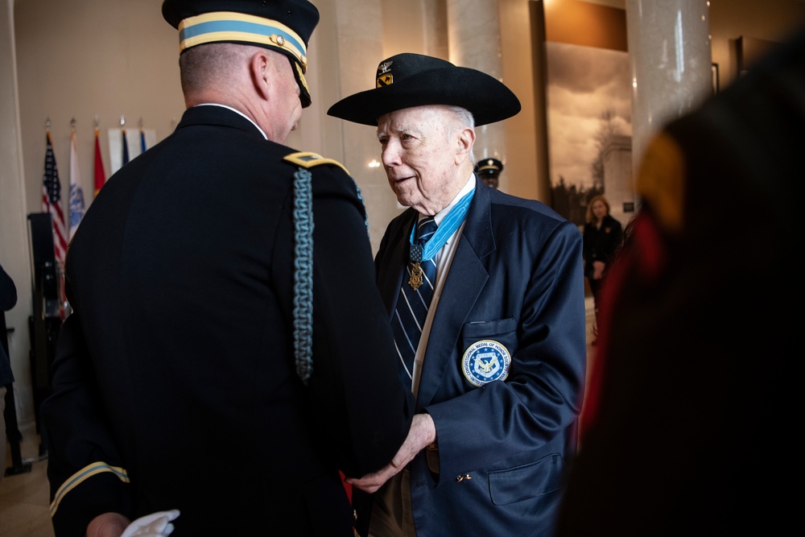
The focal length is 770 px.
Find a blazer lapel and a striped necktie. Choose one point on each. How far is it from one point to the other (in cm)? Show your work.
Blazer lapel: at (458, 293), depth ≈ 155.6 cm
Striped necktie: at (414, 299), depth ≈ 166.4 cm
Offset in the image plane ≈ 8.7 cm
Depth offset = 166.4 − 155.6 = 10.8 cm
Straight-line distance = √(offset in the image plane² + depth offset²) = √(8.7² + 10.8²) = 13.9 cm
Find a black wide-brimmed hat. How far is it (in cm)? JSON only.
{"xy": [427, 91], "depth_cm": 165.5}
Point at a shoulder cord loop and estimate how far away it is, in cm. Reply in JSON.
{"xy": [305, 272], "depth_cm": 112.5}
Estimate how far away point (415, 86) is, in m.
1.651
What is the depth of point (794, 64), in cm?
68.3
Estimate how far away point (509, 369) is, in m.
1.523
